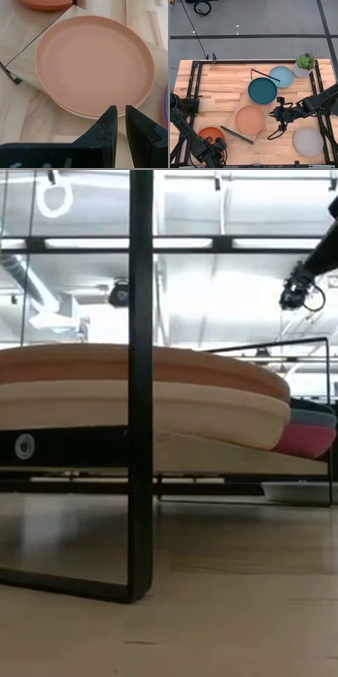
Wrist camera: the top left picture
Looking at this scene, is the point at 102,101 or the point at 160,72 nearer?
the point at 102,101

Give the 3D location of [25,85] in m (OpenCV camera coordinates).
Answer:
(-0.102, 0.002, 0.288)

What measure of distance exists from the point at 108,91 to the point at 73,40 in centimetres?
11.2

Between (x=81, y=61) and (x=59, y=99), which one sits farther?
(x=81, y=61)

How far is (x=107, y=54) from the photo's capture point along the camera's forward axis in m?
0.27

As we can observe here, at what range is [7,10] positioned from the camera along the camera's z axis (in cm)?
37.7

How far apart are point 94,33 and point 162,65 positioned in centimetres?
14.2

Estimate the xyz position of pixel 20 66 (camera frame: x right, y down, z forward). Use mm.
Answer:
(-97, -27, 253)

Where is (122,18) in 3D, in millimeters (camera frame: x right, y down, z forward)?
(103, -176, 390)

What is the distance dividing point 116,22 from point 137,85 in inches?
5.04

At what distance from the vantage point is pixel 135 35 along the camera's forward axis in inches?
10.37

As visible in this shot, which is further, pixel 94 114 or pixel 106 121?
pixel 94 114

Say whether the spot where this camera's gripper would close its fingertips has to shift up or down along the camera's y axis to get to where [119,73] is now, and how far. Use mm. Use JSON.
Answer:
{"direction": "up", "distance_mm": 37}

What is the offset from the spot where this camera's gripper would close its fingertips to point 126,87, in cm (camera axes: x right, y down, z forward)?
(4.1, -1.4, 13.1)

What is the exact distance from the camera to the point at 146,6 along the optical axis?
419 mm

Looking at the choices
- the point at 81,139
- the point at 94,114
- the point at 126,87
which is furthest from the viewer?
the point at 126,87

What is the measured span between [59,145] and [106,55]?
0.799 feet

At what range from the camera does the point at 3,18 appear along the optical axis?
36.4cm

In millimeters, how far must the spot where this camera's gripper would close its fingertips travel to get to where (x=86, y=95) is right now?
127

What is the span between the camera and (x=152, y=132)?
0.206ft

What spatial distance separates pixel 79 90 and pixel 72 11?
0.19 m

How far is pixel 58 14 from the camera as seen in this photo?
38.1cm

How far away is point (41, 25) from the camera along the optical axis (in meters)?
0.36

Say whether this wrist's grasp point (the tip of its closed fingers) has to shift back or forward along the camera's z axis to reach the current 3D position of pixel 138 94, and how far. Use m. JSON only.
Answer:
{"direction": "forward", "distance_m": 0.118}

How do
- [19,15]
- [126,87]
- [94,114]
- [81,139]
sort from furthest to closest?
[19,15] → [126,87] → [94,114] → [81,139]

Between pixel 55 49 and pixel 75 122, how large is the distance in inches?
4.95

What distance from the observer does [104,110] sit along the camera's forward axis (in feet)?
0.71
